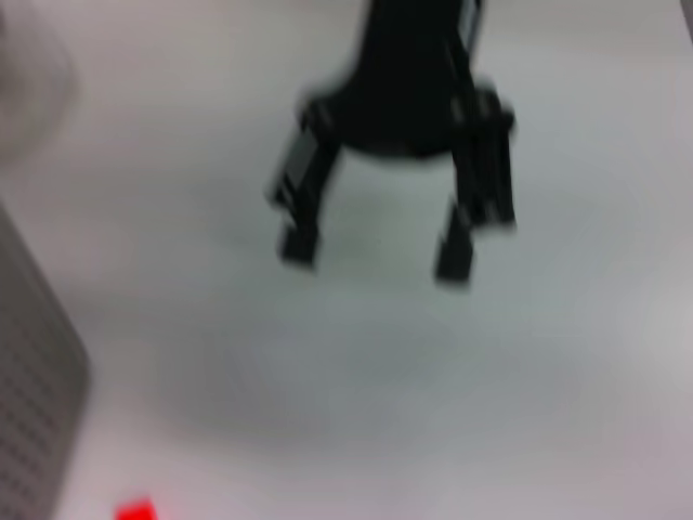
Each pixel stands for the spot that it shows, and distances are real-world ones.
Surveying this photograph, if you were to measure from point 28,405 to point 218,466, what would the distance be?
91 mm

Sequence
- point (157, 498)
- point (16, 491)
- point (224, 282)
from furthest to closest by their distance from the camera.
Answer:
point (224, 282) → point (157, 498) → point (16, 491)

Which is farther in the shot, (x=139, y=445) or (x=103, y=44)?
(x=103, y=44)

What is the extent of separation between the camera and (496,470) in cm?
31.0

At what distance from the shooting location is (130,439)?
1.062 ft

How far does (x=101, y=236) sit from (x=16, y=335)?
5.92 inches

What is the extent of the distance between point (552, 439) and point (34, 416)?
0.23m

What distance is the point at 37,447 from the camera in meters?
0.27

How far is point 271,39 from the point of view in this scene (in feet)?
1.67

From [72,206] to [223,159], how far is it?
3.87 inches

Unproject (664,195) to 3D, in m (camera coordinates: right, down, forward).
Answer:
(0.197, -0.042, 0.403)

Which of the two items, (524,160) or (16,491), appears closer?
(16,491)

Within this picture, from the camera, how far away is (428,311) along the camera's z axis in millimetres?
361

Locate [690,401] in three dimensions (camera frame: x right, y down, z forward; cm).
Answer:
(17.2, 6.7, 32.6)

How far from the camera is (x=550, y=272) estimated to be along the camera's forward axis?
37.3 cm

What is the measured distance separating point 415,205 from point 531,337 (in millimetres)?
108

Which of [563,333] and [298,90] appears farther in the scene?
[298,90]

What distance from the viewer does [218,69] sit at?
1.608 ft

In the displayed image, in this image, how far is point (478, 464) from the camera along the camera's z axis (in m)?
0.31

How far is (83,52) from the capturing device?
0.51 m

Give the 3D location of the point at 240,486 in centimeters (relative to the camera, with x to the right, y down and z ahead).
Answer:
(-4.6, 10.4, 30.9)

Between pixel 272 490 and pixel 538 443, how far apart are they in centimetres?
12.8

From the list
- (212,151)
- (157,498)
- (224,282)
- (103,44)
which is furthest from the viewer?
(103,44)
